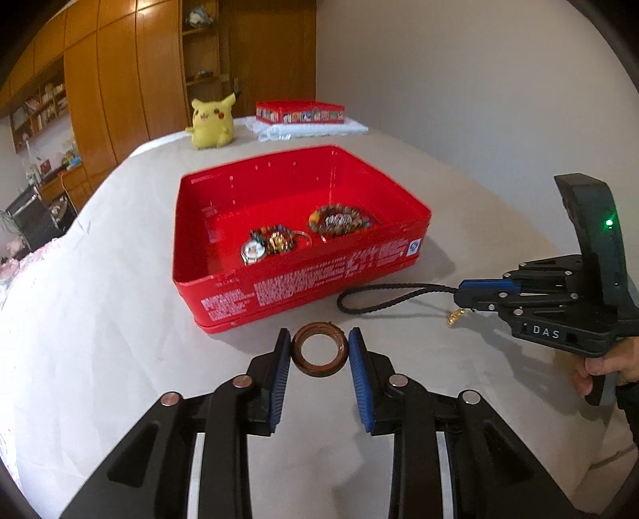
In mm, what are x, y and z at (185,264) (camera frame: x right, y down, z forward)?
(-122, -7, 200)

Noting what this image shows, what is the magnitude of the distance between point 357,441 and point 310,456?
0.04 m

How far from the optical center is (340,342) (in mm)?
116

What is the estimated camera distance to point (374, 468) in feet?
0.41

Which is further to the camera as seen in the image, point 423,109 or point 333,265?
point 423,109

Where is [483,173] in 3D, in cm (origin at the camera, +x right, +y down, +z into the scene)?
(76.3, -46.3, 89.4)

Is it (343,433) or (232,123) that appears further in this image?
(232,123)

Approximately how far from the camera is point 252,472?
0.12 meters

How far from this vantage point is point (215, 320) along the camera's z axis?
0.19m

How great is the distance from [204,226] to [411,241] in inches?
10.54

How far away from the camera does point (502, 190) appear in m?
0.83

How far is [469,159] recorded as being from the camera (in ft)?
3.07

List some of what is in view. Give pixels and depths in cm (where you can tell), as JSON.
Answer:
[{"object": "glossy red metal tin", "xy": [303, 279], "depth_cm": 20.2}, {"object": "polished wooden ring", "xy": [319, 353]}]

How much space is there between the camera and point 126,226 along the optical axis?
0.32m

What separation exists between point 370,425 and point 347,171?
35.5cm

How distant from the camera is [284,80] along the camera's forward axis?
6.566 ft

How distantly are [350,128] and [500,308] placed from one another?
27.71 inches
